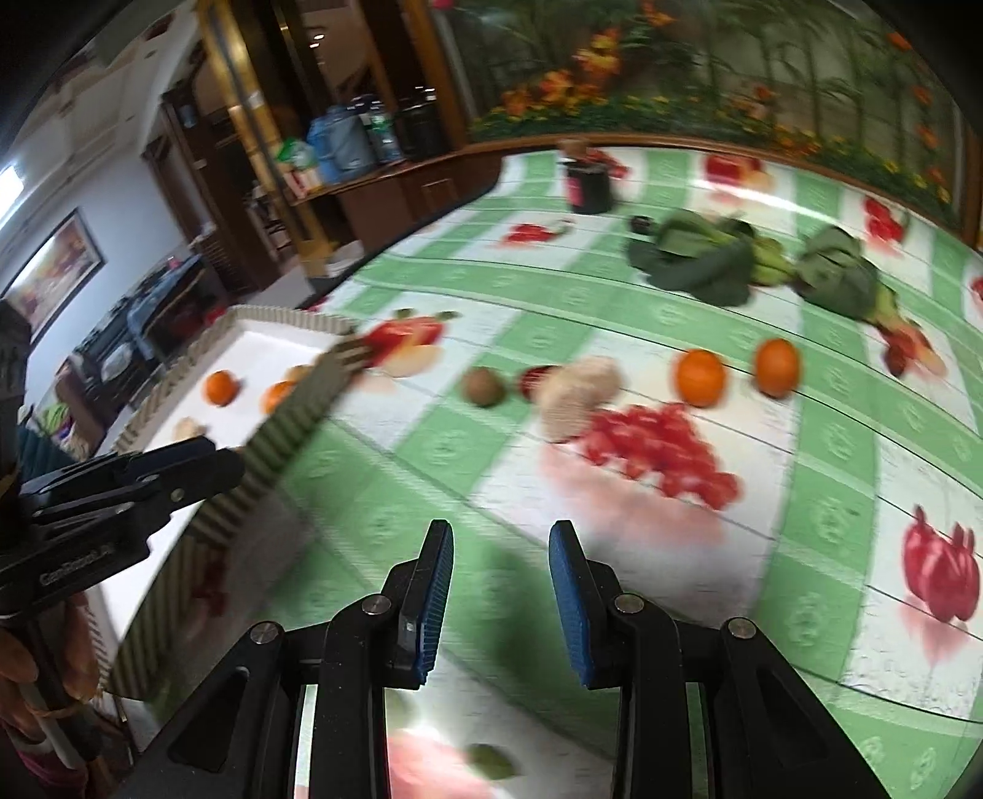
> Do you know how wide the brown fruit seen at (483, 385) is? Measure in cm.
2.5
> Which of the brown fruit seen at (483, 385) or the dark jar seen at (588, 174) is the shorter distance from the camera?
brown fruit
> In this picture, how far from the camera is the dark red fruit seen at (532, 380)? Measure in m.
0.197
